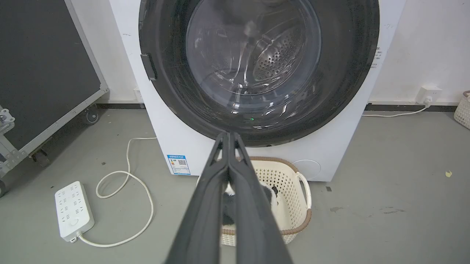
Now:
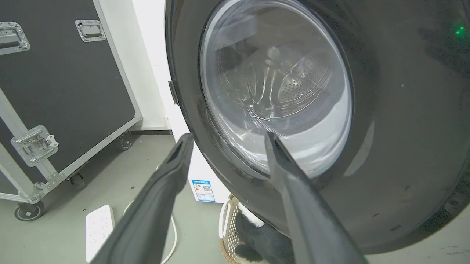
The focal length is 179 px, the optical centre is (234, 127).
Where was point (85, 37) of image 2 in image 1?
out of view
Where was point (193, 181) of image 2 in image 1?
[168, 156]
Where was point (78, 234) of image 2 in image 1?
[48, 212]
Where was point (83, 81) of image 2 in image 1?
[38, 48]
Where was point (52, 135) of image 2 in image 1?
[6, 109]
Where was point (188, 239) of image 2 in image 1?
[165, 210]
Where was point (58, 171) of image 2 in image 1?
[17, 148]
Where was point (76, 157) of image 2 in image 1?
[36, 132]
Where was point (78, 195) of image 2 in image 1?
[43, 172]
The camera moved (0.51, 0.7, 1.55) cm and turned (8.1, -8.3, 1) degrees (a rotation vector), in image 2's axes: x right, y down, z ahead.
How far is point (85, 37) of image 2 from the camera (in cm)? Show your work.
Same point in image 1: out of view, so can't triangulate
Depth by eye ~ 85.7 cm
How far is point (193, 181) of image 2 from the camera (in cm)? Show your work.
Same point in image 1: (168, 156)
Lens distortion: small
With the camera's turn undone = (168, 156) rotated by (-8.1, 8.3, -1) degrees = (195, 182)
Parallax in x = 195 - 193 = 2 px, too small to triangulate
Depth by eye ~ 62.9 cm
